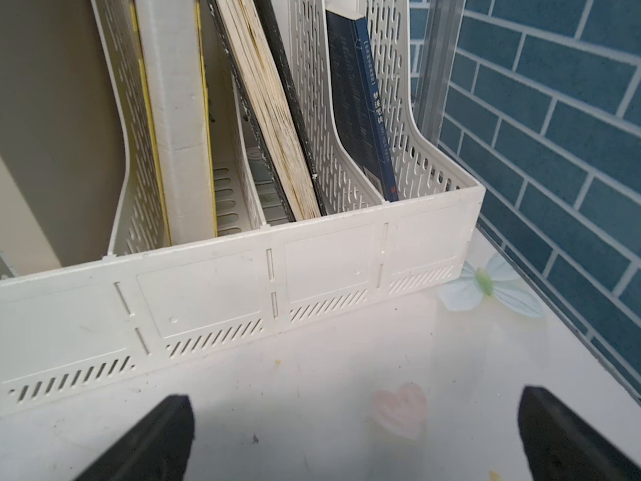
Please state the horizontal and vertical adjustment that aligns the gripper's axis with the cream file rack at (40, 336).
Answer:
left by 16.9 centimeters, then down by 5.4 centimeters
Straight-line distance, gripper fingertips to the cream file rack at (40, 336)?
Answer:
19.2 centimeters
